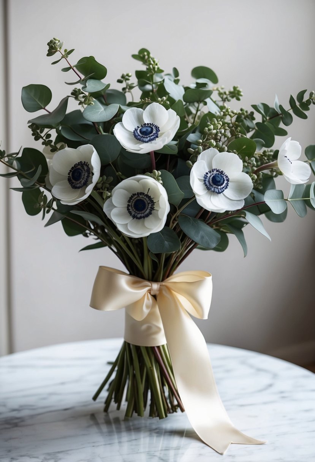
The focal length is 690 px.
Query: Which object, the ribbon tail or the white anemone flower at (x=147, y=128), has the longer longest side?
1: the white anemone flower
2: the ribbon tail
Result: 2
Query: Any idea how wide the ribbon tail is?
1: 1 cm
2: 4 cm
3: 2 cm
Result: 2
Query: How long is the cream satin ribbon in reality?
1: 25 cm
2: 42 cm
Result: 1
